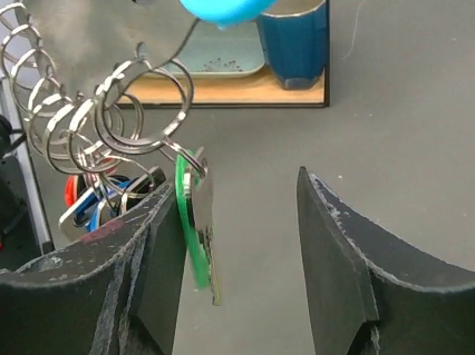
**A stop to keep the blue cup @ (291, 46) from being shoved away by the gripper should go on which side of the blue cup @ (291, 46), left or right, in the camera's view? Return JSON.**
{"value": "right"}

**Putting the green-headed key @ (197, 229) into the spot the blue cup @ (291, 46) currently occupies means moving it which way in the image, right or left? Return JSON.**
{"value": "right"}

**If the camera may only move in a straight line, which of the green-headed key @ (197, 229) or the blue cup @ (291, 46) is the longer trip to bump? Return JSON.**
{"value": "the blue cup"}

